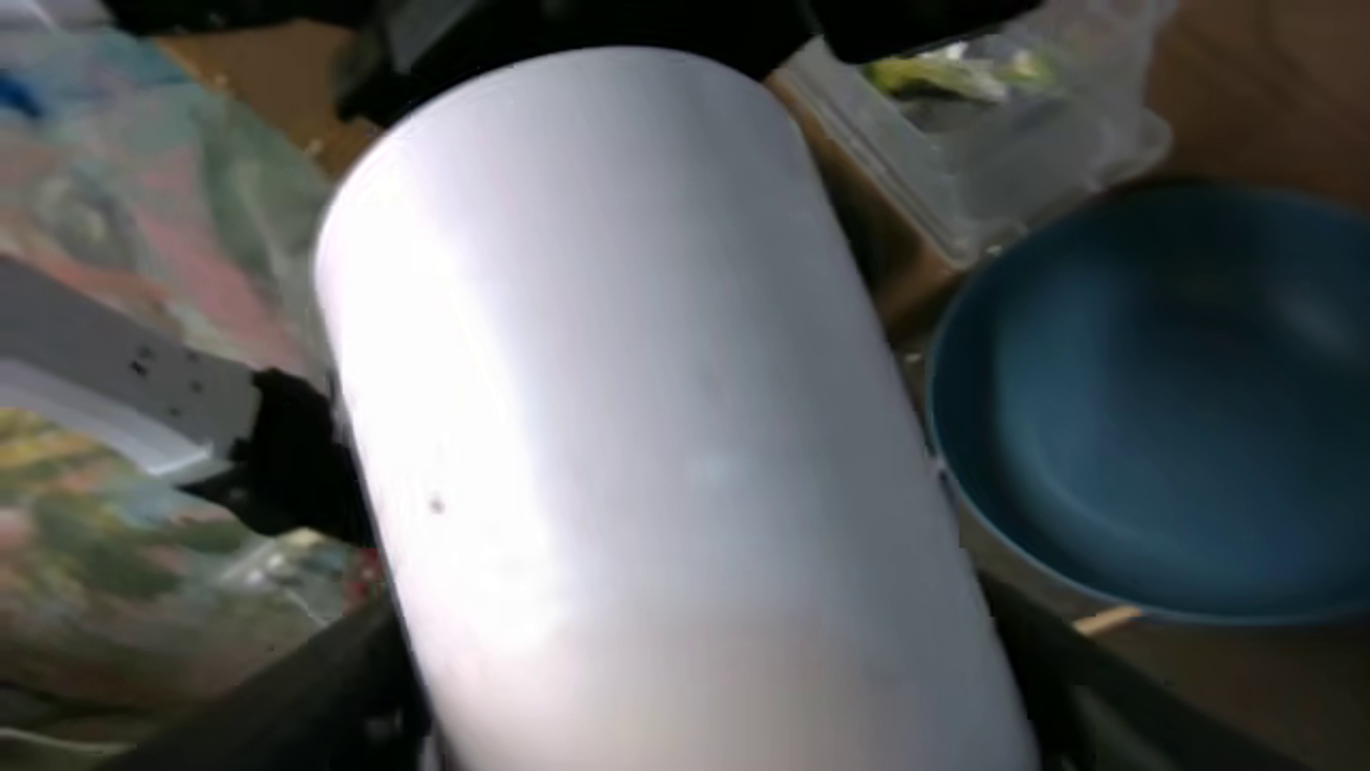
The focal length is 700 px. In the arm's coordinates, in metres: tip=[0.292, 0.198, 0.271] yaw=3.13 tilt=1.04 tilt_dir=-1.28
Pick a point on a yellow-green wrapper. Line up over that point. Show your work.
Yellow-green wrapper: pixel (940, 78)
Going straight down, the gripper lands at: (677, 637)
Offset right in the image ≈ 0.065 m
Offset up in the image ≈ 0.358 m
Image right, in the arm's axes = (cos(yaw), sin(yaw)) = (cos(3.13), sin(3.13)) = (-1.000, 0.012)
Image up, in the arm's axes = (-sin(yaw), cos(yaw)) = (-0.012, -1.000)
Move = offset right × image right + offset up × image up = 0.065 × (-1.000, 0.012) + 0.358 × (-0.012, -1.000) = (-0.069, -0.357) m
Target = tip + move = (0.292, 0.198) + (-0.069, -0.357) = (0.223, -0.159) m
Length of the move = √((-0.069)² + (-0.357)²) = 0.364 m
Lined up already (within 0.02 m)? 0.364 ≥ 0.02, so no
